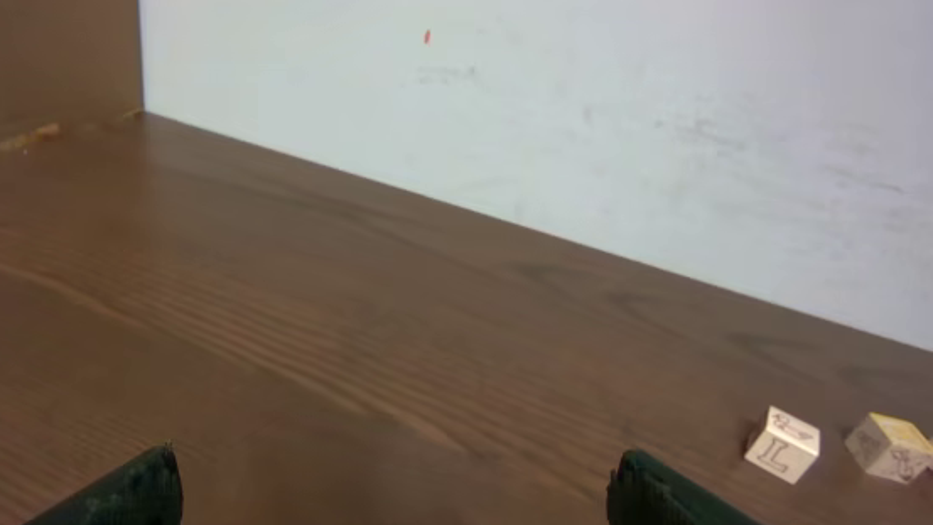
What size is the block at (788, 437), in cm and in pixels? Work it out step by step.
Real size ≈ 3.8 cm
Endpoints: (771, 471), (798, 418)
Size in pixels = sqrt((798 - 771)^2 + (471 - 418)^2) = 59 px
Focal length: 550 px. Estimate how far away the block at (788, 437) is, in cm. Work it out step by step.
Distance from the camera = focal length * real size / size in pixels = 550 * 3.8 / 59 = 35.4 cm
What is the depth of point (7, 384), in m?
0.301
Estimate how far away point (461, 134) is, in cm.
58.4
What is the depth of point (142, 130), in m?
0.648
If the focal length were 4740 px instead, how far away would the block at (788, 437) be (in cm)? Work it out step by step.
Distance from the camera = focal length * real size / size in pixels = 4740 * 3.8 / 59 = 305.3 cm
